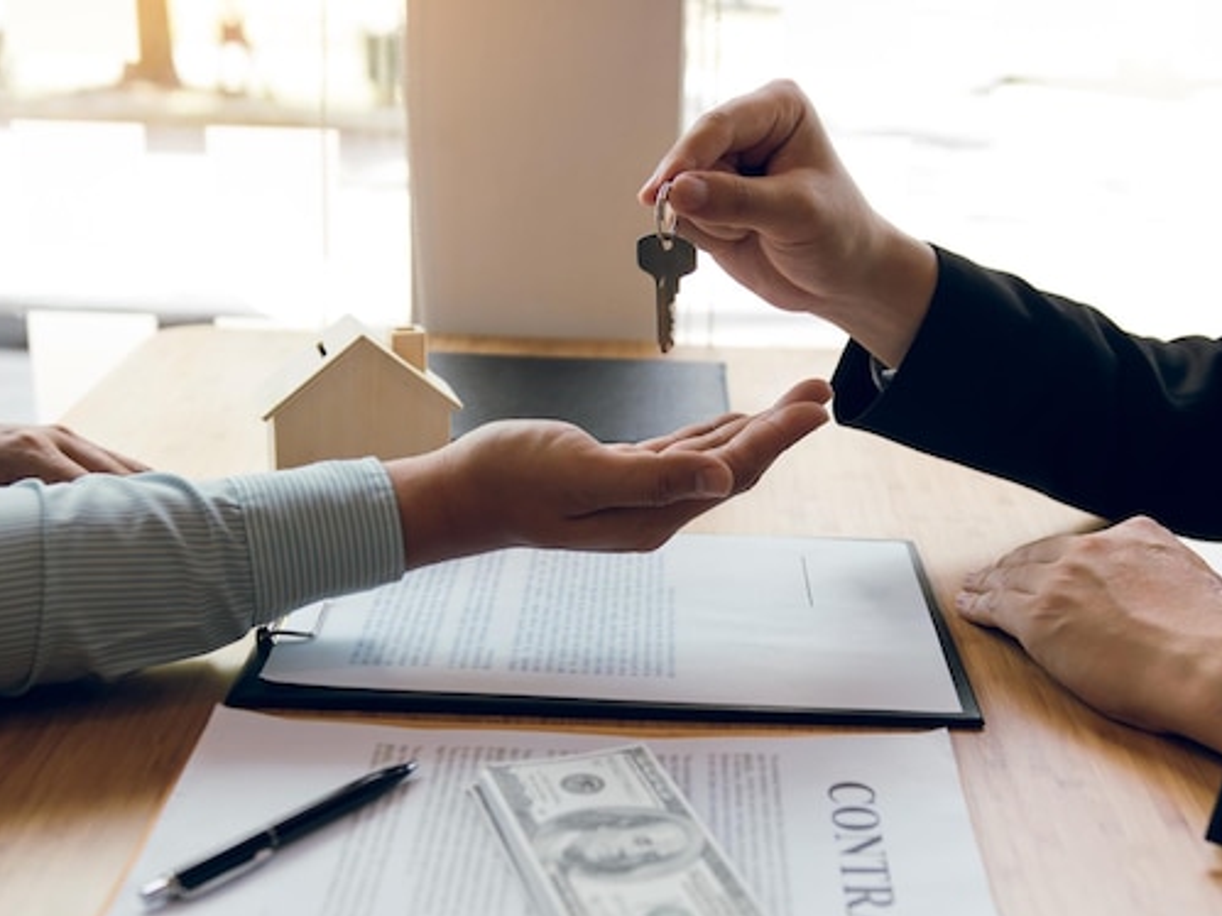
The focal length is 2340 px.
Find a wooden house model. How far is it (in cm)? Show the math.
Position in the image: (361, 400)
Edges: (268, 420), (444, 383)
Apparent size = √((444 − 268)² + (420 − 383)²) = 180 px
Physical size ≈ 9.4 cm
Distance from the camera = focal length × physical size ÷ apparent size = 2340 × 9.4 ÷ 180 = 122.2 cm
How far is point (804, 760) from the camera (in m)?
0.964
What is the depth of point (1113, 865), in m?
0.907
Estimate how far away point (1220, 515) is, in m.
1.213
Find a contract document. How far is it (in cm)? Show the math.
Position in the image: (633, 638)
Edges: (258, 645), (941, 630)
Apparent size = √((941 − 258)² + (645 − 630)²) = 683 px
Physical size ≈ 30.9 cm
Distance from the camera = focal length × physical size ÷ apparent size = 2340 × 30.9 ÷ 683 = 105.9 cm
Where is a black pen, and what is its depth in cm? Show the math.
Position in the image: (268, 838)
Edges: (145, 904), (415, 765)
Apparent size = √((415 − 145)² + (904 − 765)²) = 304 px
Physical size ≈ 11.4 cm
Distance from the camera = focal length × physical size ÷ apparent size = 2340 × 11.4 ÷ 304 = 87.8 cm
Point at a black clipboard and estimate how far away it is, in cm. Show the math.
Position in the image: (593, 709)
Edges: (226, 701), (968, 694)
Apparent size = √((968 − 226)² + (701 − 694)²) = 742 px
Physical size ≈ 31.6 cm
Distance from the camera = focal length × physical size ÷ apparent size = 2340 × 31.6 ÷ 742 = 99.7 cm
